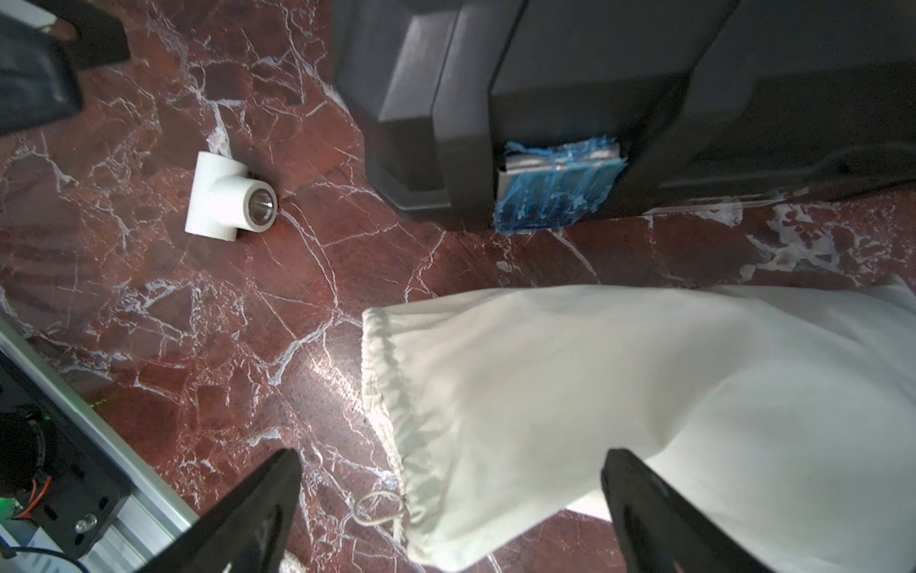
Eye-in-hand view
How far do the arm's fingertips sit from the cream cloth drawstring soil bag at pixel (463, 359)? Roughly is fine.
The gap is 2 in.
